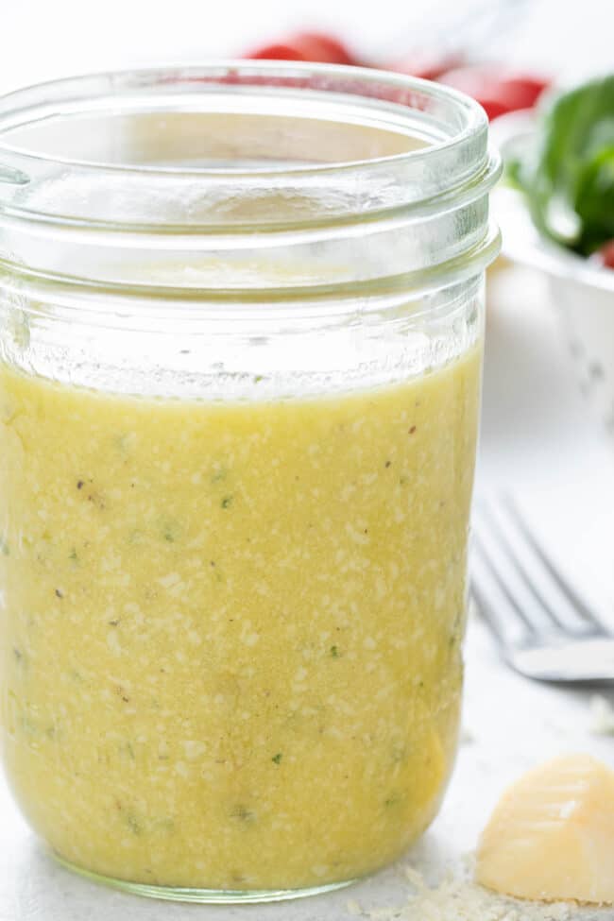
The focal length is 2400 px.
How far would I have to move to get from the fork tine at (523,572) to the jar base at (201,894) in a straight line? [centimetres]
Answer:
Around 13.0cm.
